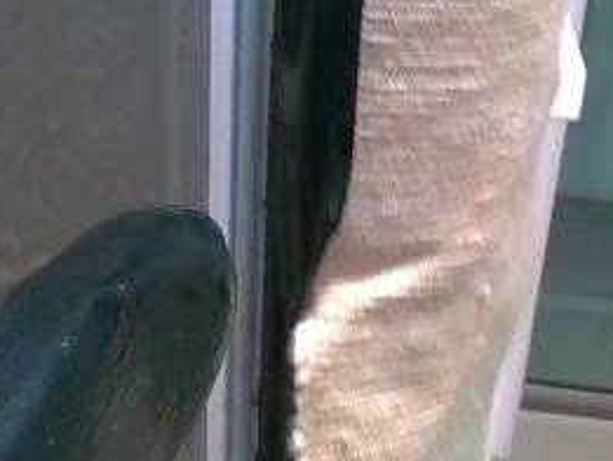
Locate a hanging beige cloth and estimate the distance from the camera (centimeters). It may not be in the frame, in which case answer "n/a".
column 484, row 50, 12 centimeters
